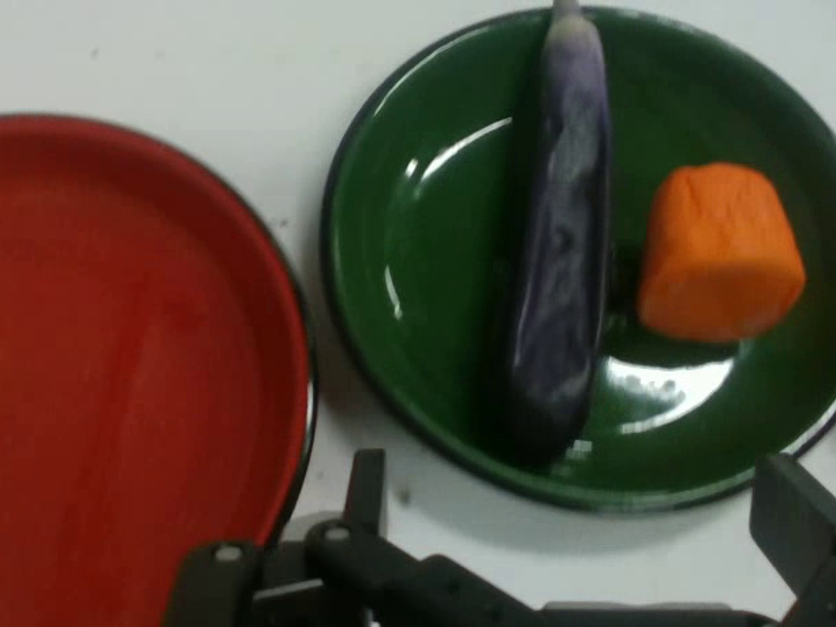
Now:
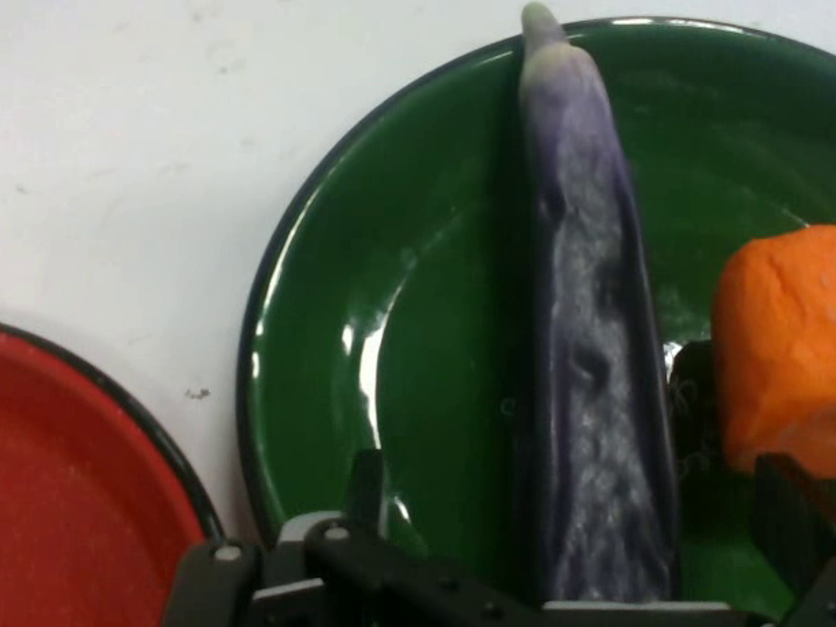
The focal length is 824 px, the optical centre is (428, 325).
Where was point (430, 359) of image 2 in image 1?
[449, 225]
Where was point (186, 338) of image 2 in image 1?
[275, 183]
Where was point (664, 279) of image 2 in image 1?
[618, 198]
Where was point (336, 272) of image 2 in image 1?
[394, 151]
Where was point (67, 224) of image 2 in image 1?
[192, 88]
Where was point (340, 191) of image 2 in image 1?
[407, 94]
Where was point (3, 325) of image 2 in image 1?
[162, 142]
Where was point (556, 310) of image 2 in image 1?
[545, 197]
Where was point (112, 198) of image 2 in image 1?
[228, 75]
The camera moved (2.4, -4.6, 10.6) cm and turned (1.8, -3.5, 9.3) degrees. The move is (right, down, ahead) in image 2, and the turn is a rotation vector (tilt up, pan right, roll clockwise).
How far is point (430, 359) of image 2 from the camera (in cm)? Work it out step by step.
In image 1: (449, 225)
Lens distortion: small
Corrected for the turn = (449, 225) rotated by (-1.8, 3.5, -9.3) degrees = (485, 245)
Disparity in y = 245 - 359 = -114 px
Pixels from centre = 245 - 325 = -80 px
Depth = (focal length * move down - pixels from centre * move ahead) / disparity = (824 * (-4.6) - (-80) * 10.6) / (-114) = (-3790.4 - (-848)) / (-114) = -2942.4 / (-114) = 25.8 cm
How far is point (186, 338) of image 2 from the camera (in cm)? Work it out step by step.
In image 1: (275, 183)
Lens distortion: small
Corrected for the turn = (275, 183) rotated by (-1.8, 3.5, -9.3) degrees = (308, 233)
Disparity in x = 308 - 186 = 122 px
Pixels from centre = 308 - 428 = -120 px
Depth = (focal length * move right - pixels from centre * move ahead) / disparity = (824 * 2.4 - (-120) * 10.6) / 122 = (1977.6 - (-1272)) / 122 = 3249.6 / 122 = 26.6 cm
